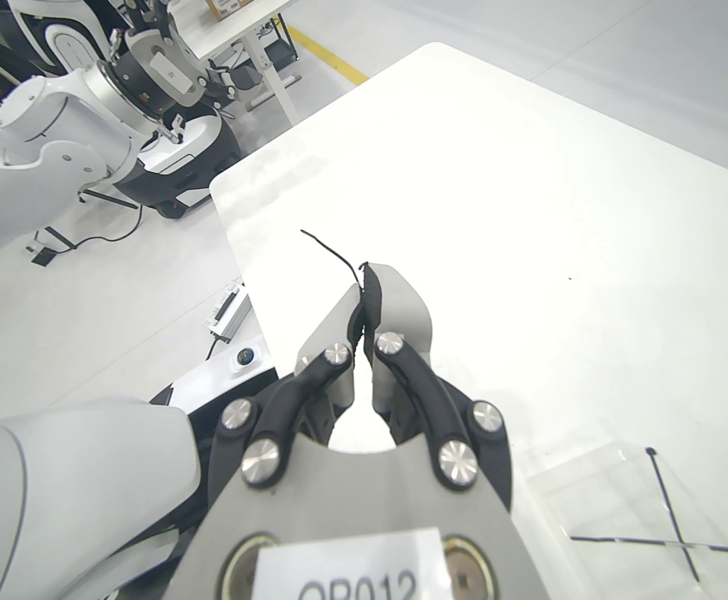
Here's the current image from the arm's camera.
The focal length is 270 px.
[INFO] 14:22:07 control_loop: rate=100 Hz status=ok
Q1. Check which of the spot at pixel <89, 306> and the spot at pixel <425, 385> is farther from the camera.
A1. The spot at pixel <89, 306>.

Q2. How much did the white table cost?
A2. I can't tell the table's price from a photo.

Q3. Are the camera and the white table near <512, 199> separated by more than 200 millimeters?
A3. yes

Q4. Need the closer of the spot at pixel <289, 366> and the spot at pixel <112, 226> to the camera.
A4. The nearer one is the spot at pixel <289, 366>.

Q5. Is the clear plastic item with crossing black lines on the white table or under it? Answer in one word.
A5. On

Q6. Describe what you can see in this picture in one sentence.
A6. My gripper is holding a thin black strand over a white table, with a clear plastic item marked by crossing black lines at the lower right and other robotic equipment in the background.

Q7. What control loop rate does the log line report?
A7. The log line reports a rate of 100 Hz.

